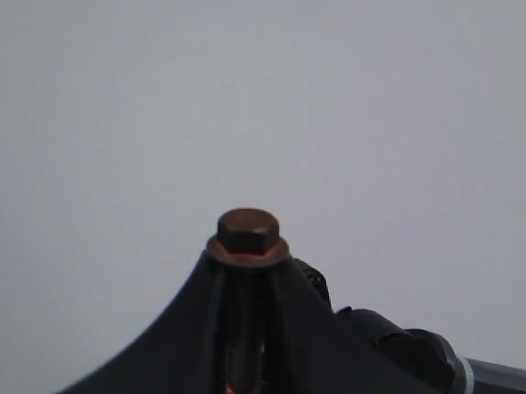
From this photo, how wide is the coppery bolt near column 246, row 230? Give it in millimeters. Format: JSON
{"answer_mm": 15}

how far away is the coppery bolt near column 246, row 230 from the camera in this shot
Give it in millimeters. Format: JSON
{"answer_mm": 106}

